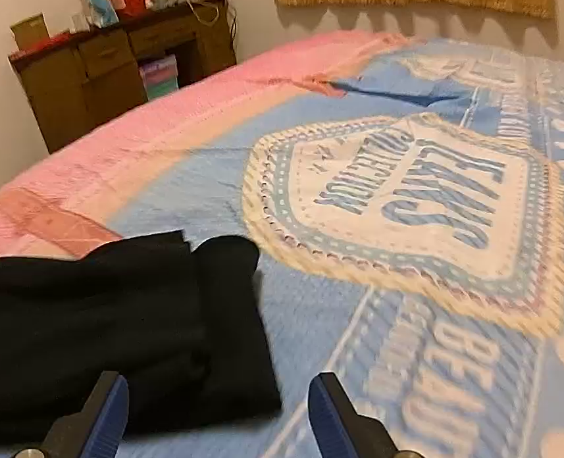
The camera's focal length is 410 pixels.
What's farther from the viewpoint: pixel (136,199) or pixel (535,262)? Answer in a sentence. Comparing how far pixel (136,199) and pixel (535,262) are from the camera, the farther is pixel (136,199).
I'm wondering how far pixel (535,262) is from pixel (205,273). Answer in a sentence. Taking depth into account, pixel (205,273) and pixel (535,262) are 25.1 cm apart.
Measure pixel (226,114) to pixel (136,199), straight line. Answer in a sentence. From pixel (226,114) to pixel (136,199) it is 21.0 cm.
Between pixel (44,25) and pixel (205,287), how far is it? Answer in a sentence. Taking depth into account, pixel (205,287) and pixel (44,25) are 206.6 cm apart.
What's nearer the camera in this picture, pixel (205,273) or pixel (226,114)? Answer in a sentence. Comparing how far pixel (205,273) and pixel (226,114) are from the camera, the nearer is pixel (205,273).
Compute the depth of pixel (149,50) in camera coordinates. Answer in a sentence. The scene depth at pixel (149,50) is 180.8 cm.
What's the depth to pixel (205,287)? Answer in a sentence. Seen from the camera, pixel (205,287) lies at a depth of 24.5 cm.
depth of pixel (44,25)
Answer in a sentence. The scene depth at pixel (44,25) is 159.8 cm.
